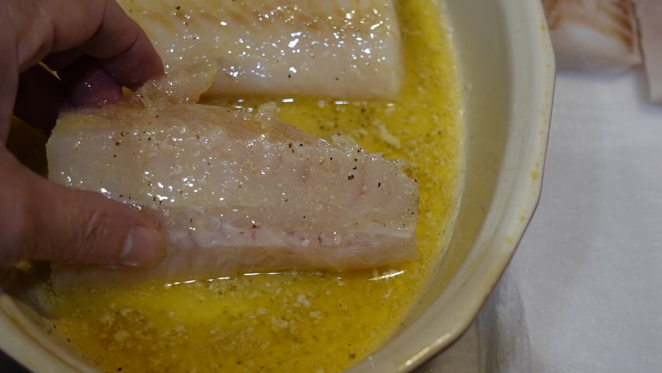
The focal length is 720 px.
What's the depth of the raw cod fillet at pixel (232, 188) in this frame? 27.7 cm
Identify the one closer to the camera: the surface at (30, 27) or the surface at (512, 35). The surface at (30, 27)
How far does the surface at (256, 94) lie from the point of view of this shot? 33.3 cm
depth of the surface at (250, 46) 32.8 cm
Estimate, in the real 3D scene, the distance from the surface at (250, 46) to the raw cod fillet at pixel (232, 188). 8.2 cm
